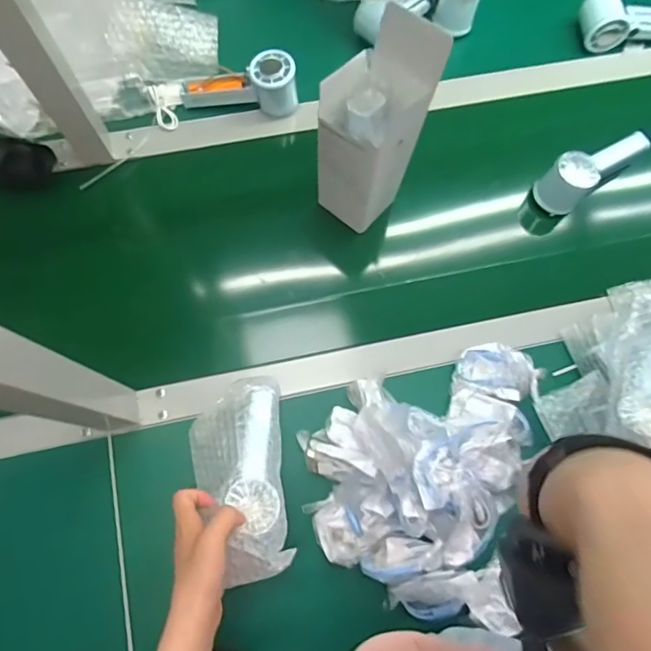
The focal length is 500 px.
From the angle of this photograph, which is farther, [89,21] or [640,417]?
[89,21]

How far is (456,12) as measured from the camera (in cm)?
69.3

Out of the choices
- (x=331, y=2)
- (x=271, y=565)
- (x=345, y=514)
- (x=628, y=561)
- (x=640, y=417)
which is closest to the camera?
(x=628, y=561)

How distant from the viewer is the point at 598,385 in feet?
1.797

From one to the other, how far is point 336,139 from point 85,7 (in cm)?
41.3

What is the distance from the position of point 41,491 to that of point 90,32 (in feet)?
2.284

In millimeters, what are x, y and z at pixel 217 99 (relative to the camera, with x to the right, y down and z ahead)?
(-142, -296, 660)

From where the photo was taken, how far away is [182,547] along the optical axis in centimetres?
41.8

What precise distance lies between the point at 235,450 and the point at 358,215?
0.305m

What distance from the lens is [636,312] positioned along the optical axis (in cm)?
53.8

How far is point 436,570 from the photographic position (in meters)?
0.520

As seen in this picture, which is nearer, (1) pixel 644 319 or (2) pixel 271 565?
(2) pixel 271 565

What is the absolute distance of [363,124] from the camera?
1.647 ft

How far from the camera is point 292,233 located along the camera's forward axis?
98.3 cm

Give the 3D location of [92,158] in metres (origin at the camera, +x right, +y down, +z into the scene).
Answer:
(-0.292, -0.209, 0.630)

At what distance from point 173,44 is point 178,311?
51.2cm

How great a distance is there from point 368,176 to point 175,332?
64.1 cm

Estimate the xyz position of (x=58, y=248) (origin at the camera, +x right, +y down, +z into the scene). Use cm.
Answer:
(-46.2, -13.3, 86.9)

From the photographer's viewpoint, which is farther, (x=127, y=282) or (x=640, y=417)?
(x=127, y=282)

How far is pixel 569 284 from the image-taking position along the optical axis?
1.068 m

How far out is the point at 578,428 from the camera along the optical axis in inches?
20.84

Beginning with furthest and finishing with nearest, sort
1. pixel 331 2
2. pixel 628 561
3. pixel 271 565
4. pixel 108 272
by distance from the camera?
1. pixel 108 272
2. pixel 331 2
3. pixel 271 565
4. pixel 628 561

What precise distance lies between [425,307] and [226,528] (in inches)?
44.21
